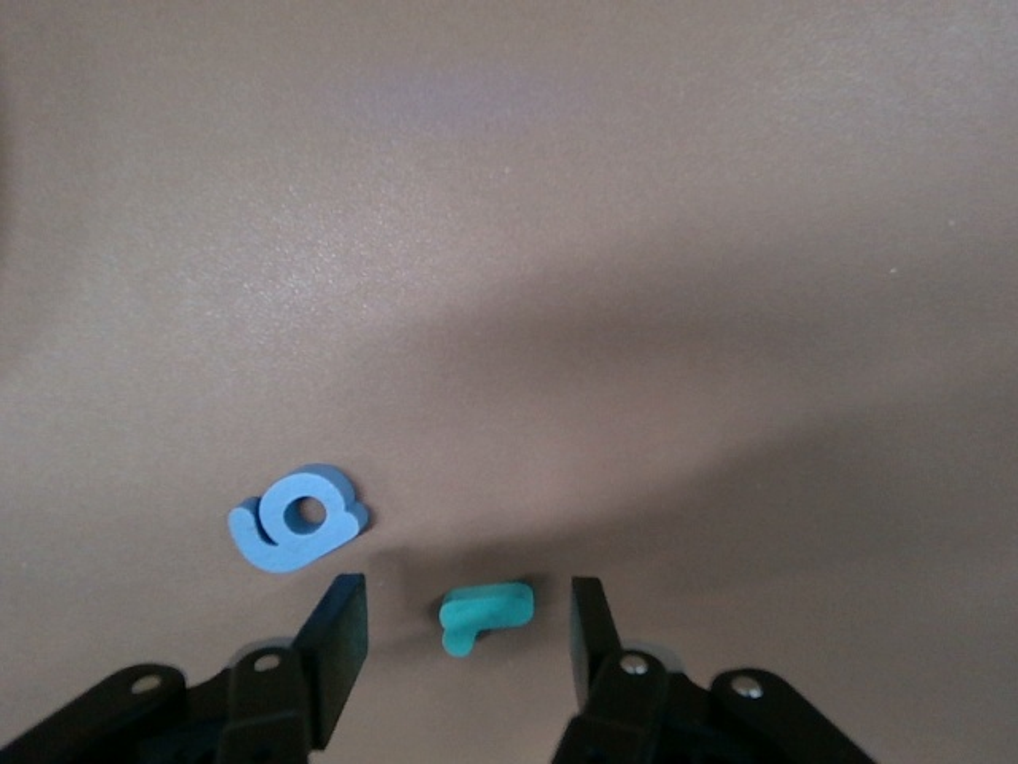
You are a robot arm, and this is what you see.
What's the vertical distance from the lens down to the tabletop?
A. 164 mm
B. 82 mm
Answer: A. 164 mm
